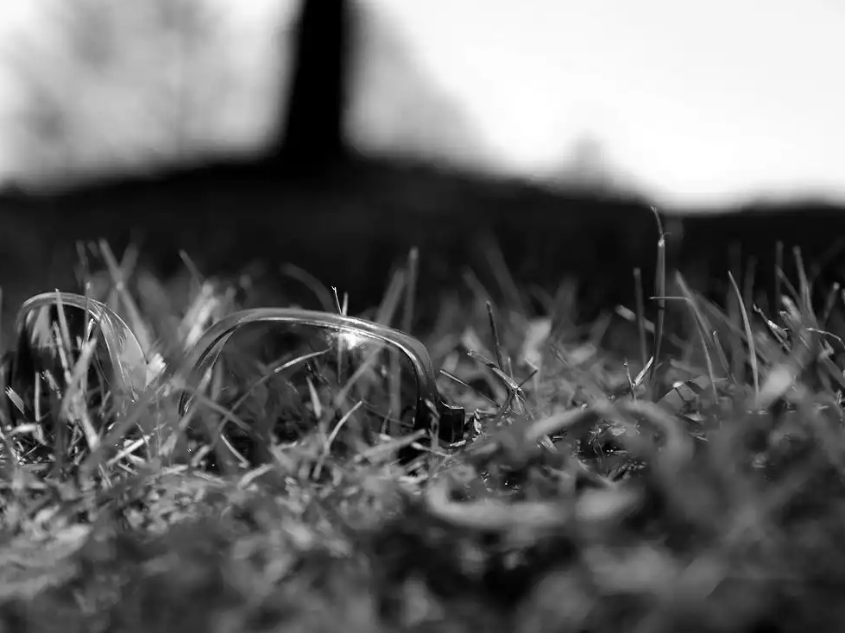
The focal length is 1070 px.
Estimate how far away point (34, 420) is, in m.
0.306
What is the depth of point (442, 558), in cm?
22.2
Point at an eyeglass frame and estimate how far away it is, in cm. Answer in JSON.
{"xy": [214, 340], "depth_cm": 28.5}
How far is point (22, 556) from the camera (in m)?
0.234
